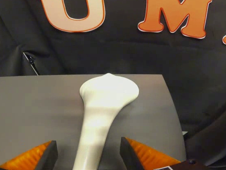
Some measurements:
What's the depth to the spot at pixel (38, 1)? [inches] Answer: Approximately 18.3 in.
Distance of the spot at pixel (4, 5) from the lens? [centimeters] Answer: Maybe 42.2 cm.
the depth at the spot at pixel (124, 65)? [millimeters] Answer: Approximately 700 mm.
